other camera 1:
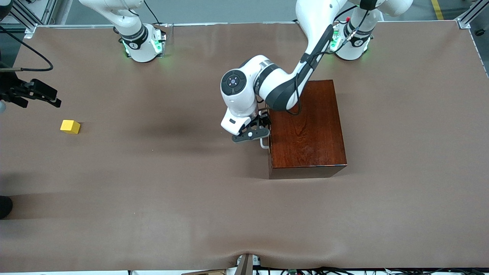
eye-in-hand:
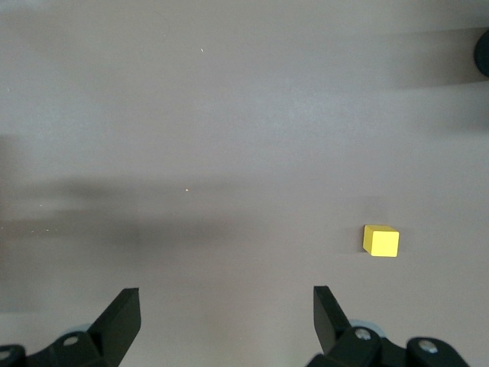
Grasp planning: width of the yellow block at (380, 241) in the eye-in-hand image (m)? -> 0.066 meters
